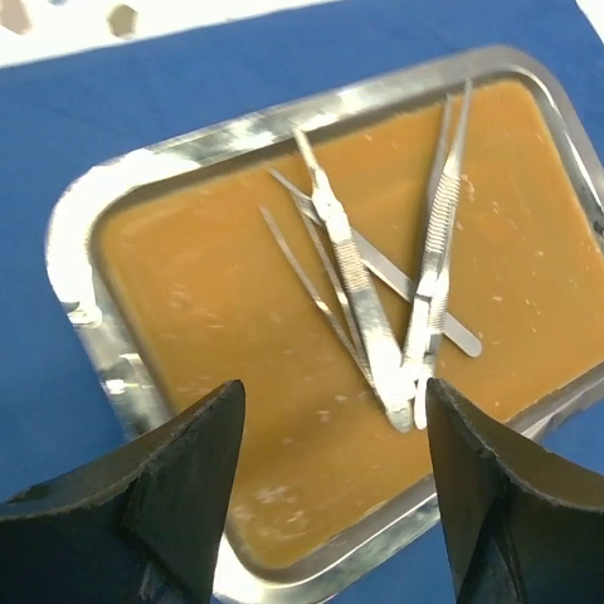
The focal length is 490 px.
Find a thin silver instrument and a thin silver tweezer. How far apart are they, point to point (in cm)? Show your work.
Thin silver instrument: pixel (381, 267), depth ~ 22.1 cm
Thin silver tweezer: pixel (384, 357), depth ~ 21.4 cm
Gap in the image plane ~ 4.0 cm
Depth gap = 22.1 - 21.4 = 0.7 cm
Total distance = sqrt(gap in the image plane**2 + depth gap**2) = sqrt(4.0**2 + 0.7**2) = 4.1 cm
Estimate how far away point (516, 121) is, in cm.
25.6
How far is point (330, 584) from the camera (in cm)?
19.3
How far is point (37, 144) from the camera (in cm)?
18.5
